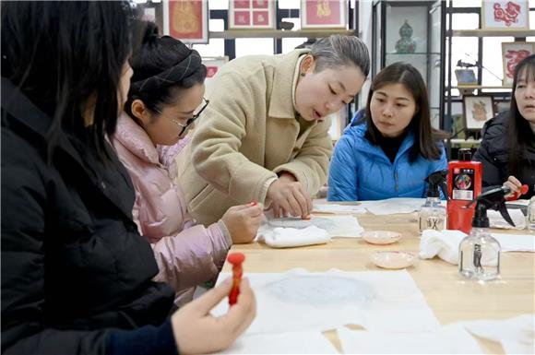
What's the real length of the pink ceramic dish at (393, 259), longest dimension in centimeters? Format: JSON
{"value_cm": 9}

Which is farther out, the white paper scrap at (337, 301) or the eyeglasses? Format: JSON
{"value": "eyeglasses"}

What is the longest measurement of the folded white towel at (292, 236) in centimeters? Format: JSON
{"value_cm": 16}

